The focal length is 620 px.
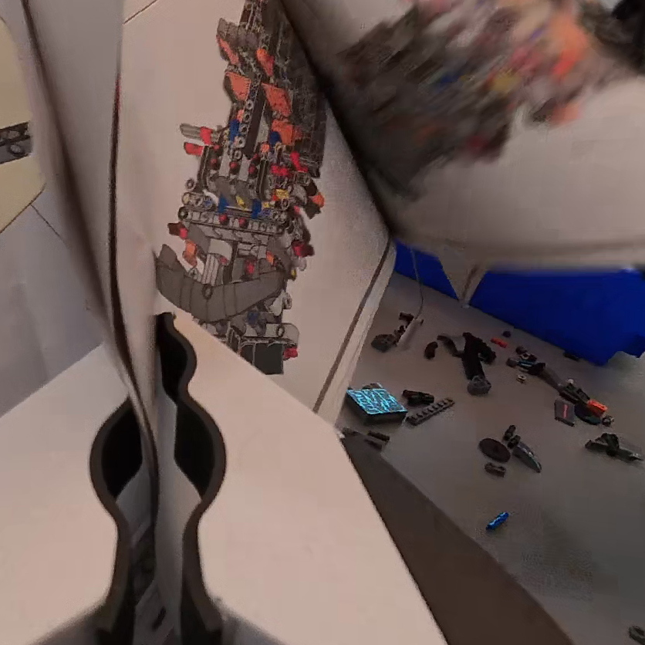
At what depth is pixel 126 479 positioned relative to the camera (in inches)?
3.95

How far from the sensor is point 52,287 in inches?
5.88

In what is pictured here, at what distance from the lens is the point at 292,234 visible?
0.217 meters

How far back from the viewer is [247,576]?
0.070 meters

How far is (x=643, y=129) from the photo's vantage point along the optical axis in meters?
0.242
